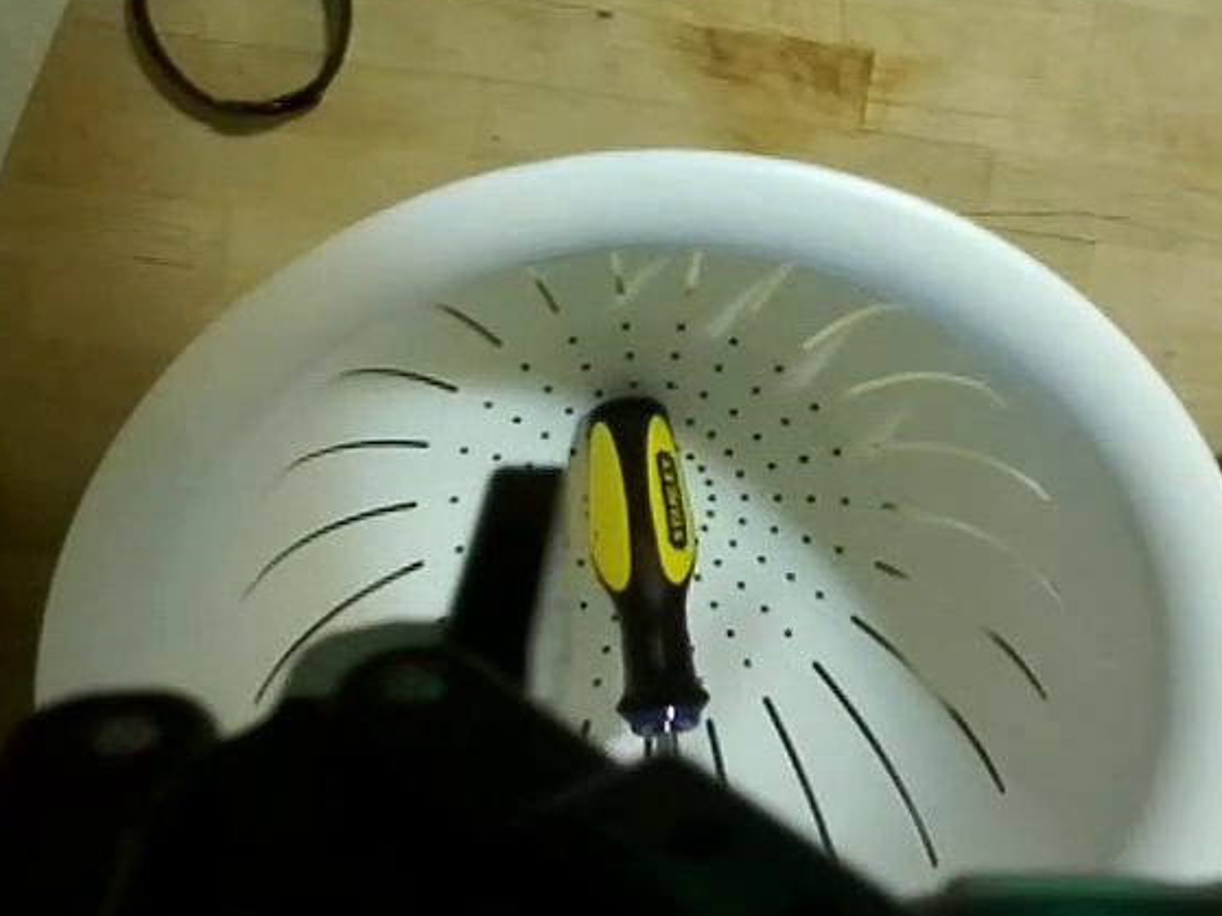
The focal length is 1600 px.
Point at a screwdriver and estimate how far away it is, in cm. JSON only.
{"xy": [637, 510], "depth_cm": 44.3}
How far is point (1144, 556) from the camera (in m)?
0.349
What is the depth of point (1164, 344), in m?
0.475
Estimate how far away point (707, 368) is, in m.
0.473
